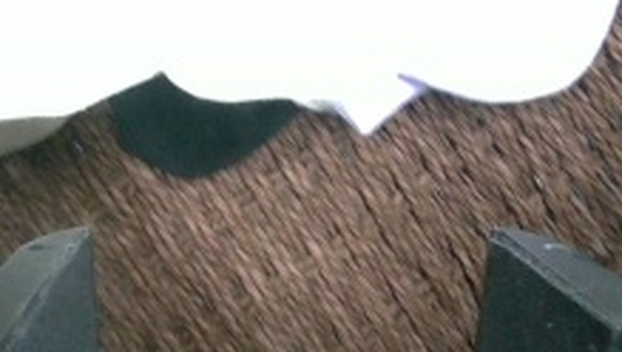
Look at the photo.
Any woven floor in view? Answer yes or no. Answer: Yes
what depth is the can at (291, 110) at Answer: Can not visible
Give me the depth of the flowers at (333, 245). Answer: Flowers not found
